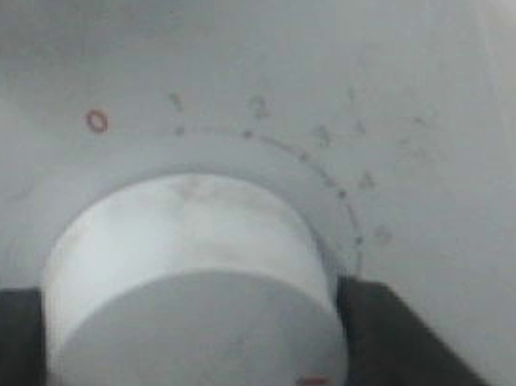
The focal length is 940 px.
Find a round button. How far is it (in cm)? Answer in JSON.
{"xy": [194, 334], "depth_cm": 10.6}
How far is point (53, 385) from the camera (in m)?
0.108
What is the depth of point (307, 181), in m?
0.120
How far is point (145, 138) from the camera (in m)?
0.113
